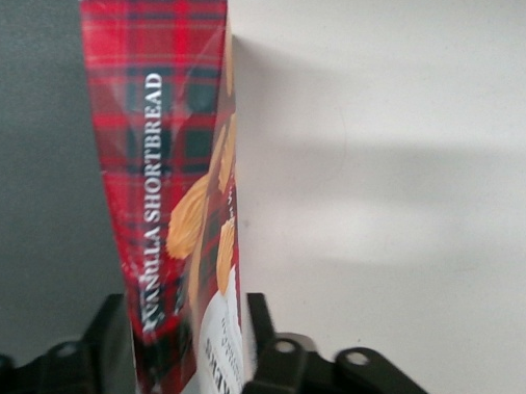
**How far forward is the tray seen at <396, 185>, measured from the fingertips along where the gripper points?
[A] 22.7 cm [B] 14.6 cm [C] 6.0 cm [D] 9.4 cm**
C

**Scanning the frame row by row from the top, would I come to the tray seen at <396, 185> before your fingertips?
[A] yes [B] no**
A

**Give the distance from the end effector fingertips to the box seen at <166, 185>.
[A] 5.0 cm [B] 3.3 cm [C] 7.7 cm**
C

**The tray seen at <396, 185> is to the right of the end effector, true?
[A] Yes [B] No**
A

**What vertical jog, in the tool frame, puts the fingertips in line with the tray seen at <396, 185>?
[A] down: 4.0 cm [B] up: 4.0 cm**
B

